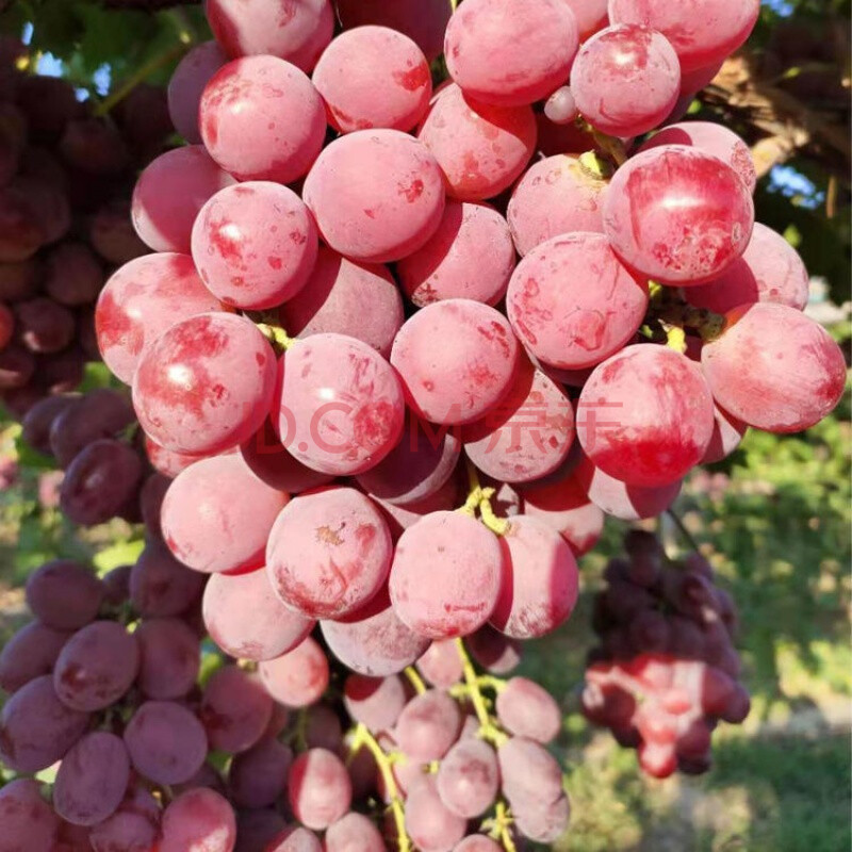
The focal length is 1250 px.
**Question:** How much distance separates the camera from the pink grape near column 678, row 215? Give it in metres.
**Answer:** 0.217m.

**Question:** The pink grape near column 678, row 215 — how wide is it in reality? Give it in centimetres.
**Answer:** 2.4cm.

